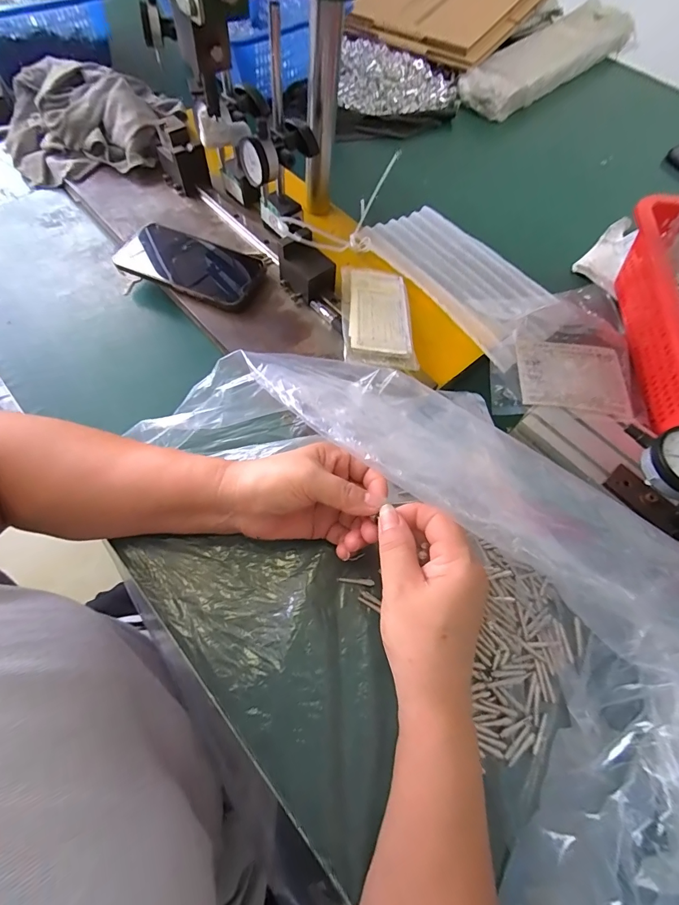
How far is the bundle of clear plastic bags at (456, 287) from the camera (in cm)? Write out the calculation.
Endpoints: (366, 228), (514, 363)
True size ~ 24.5 cm
Size in the image = sqrt((514 - 366)**2 + (363 - 228)**2) = 200 px
Focal length ~ 390 px
Depth = focal length * true size / size in the image = 390 * 24.5 / 200 = 47.8 cm
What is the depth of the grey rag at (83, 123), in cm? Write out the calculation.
Endpoints: (14, 108), (180, 108)
True size ~ 23.1 cm
Size in the image = 180 - 14 = 166 px
Depth = focal length * true size / size in the image = 390 * 23.1 / 166 = 54.3 cm
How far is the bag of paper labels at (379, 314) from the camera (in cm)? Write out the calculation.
Endpoints: (381, 271), (381, 366)
True size ~ 10.2 cm
Size in the image = 366 - 271 = 95 px
Depth = focal length * true size / size in the image = 390 * 10.2 / 95 = 41.9 cm
